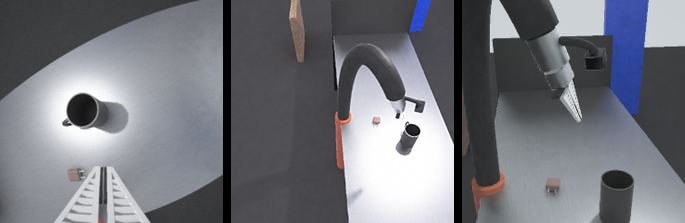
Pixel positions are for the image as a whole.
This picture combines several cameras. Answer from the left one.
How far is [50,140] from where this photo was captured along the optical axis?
44.1 centimetres

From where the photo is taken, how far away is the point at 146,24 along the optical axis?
0.42 m

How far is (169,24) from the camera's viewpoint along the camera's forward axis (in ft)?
1.34

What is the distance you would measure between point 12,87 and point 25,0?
1.28 metres

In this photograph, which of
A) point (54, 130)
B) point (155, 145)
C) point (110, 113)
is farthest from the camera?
point (54, 130)

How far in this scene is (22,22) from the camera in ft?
4.38

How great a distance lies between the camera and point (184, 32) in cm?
39.7

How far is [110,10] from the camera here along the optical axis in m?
1.13

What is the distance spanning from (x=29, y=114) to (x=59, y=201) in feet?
1.04

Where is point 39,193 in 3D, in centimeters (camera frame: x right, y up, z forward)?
(-25.6, -29.2, 43.3)

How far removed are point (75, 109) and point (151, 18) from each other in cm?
38.0

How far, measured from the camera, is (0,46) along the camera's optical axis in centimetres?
136.6

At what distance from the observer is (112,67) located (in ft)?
1.40

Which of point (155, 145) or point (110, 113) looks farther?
point (110, 113)

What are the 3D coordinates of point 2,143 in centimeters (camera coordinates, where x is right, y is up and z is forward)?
(-43.8, -13.0, 48.2)

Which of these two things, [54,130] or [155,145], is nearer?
[155,145]

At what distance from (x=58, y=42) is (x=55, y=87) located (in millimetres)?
960
